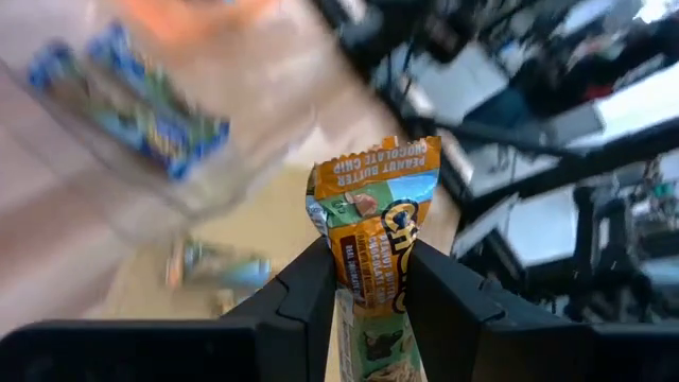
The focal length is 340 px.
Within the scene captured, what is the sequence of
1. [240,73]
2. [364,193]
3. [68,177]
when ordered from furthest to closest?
1. [240,73]
2. [68,177]
3. [364,193]

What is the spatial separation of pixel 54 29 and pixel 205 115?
0.137 meters

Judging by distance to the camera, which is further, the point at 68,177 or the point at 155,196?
the point at 155,196

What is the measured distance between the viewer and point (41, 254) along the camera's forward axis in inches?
9.27

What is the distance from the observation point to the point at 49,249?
9.41 inches

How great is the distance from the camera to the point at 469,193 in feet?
2.352

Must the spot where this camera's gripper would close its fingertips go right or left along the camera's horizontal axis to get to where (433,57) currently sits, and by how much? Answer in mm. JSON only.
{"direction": "right", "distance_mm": 104}

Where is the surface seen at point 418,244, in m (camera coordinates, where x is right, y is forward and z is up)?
(0.021, 0.095, -0.014)

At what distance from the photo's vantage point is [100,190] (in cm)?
27.4

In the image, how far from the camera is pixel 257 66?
457mm

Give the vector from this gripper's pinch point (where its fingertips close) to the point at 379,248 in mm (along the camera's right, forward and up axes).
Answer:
(-1, -23, 5)

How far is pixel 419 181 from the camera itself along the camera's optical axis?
9.0cm

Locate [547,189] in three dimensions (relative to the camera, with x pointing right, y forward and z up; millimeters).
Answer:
(367, 608, 7)

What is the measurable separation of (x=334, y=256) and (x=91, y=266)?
25.0cm

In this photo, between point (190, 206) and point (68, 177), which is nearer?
point (68, 177)

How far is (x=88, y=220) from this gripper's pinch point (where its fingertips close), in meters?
0.256

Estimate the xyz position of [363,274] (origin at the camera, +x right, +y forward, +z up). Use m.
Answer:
(0.005, 0.088, -0.021)

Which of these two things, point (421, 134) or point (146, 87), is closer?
point (146, 87)

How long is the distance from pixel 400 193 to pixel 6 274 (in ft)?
0.890

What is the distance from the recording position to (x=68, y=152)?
268mm

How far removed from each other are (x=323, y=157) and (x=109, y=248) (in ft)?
0.933

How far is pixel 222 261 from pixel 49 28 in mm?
250

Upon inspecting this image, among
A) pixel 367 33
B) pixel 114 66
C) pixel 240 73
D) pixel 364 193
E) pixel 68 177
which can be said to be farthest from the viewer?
pixel 367 33

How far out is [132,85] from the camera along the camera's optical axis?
308 mm

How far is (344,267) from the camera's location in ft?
0.290

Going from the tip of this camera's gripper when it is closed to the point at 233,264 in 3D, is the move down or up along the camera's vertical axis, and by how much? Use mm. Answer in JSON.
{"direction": "down", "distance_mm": 50}
